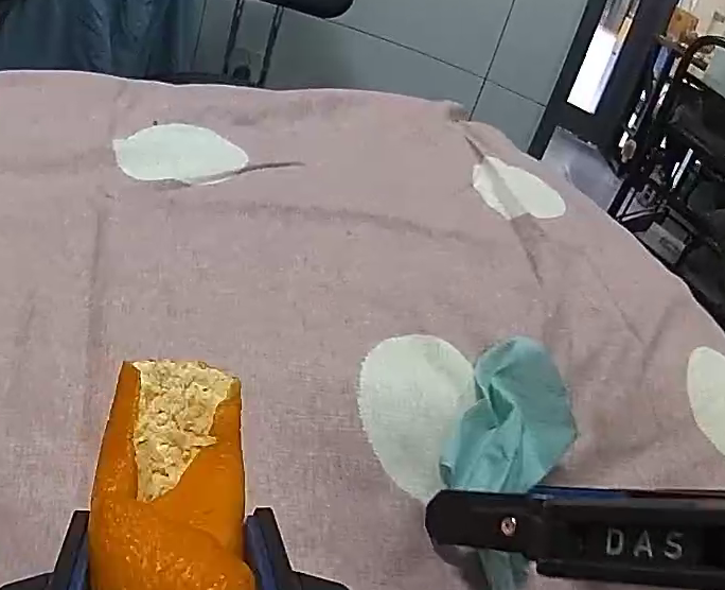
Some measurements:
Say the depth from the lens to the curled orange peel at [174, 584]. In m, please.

0.088 meters.

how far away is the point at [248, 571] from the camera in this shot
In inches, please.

3.9 inches.

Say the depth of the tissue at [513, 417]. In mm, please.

247 millimeters.

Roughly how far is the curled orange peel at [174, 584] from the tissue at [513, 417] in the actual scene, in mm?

181 millimeters.

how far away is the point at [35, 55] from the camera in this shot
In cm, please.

70.8 centimeters.

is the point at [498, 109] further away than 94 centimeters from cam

Yes.

